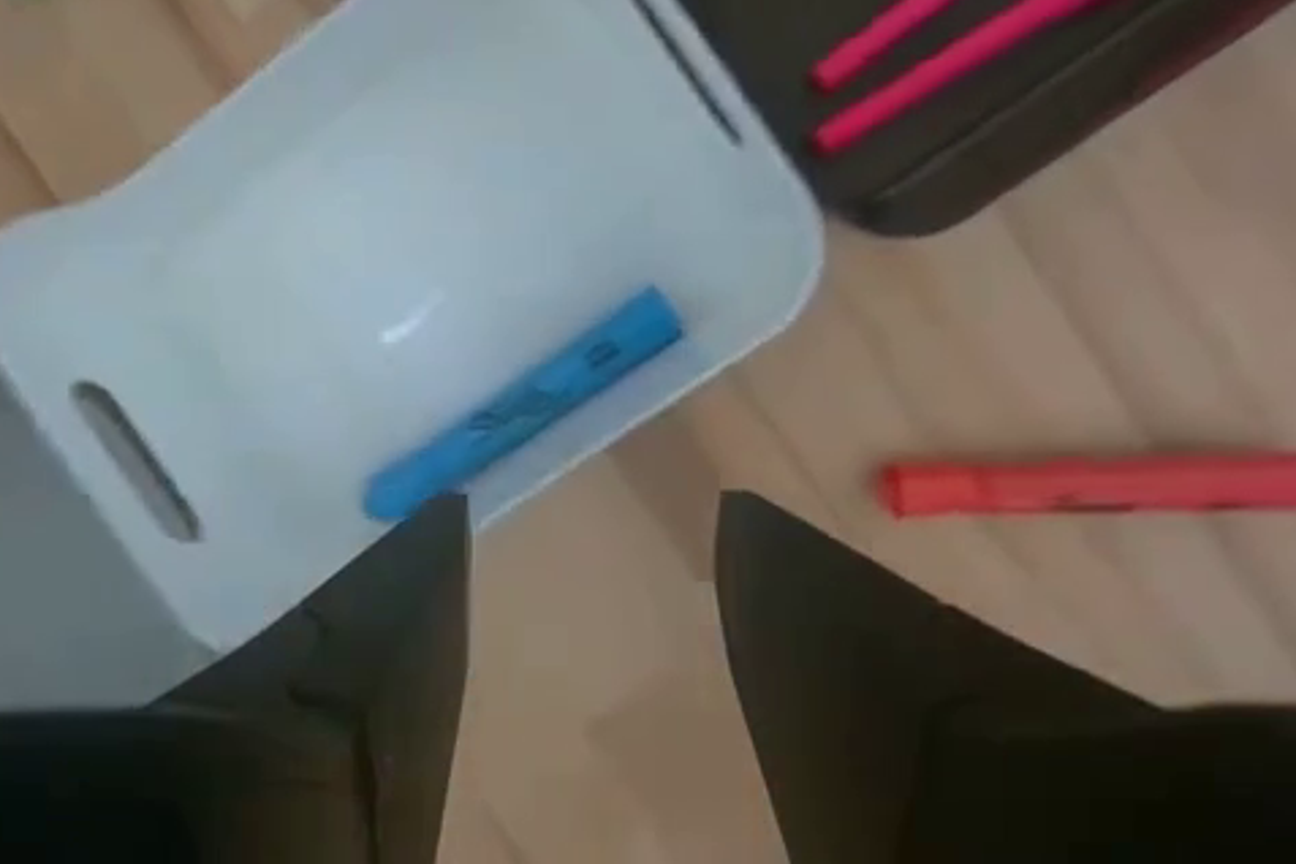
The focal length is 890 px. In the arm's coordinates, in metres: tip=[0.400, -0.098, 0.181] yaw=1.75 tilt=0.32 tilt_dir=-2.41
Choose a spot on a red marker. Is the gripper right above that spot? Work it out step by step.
Red marker: pixel (1240, 482)
Where the gripper would land: (645, 401)
Error right in the image ≈ 0.174 m
Error up in the image ≈ -0.023 m
Image right, in the arm's axes = (cos(yaw), sin(yaw)) = (cos(1.75), sin(1.75)) = (-0.178, 0.984)
Image up, in the arm's axes = (-sin(yaw), cos(yaw)) = (-0.984, -0.178)
Move = error right × image right + error up × image up = 0.174 × (-0.178, 0.984) + (-0.023) × (-0.984, -0.178) = (-0.008, 0.175) m
New position = tip + move = (0.400, -0.098) + (-0.008, 0.175) = (0.392, 0.077) m
Distance to move = √((-0.008)² + 0.175²) = 0.175 m
Lined up (within 0.02 m)? 0.175 ≥ 0.02, so no
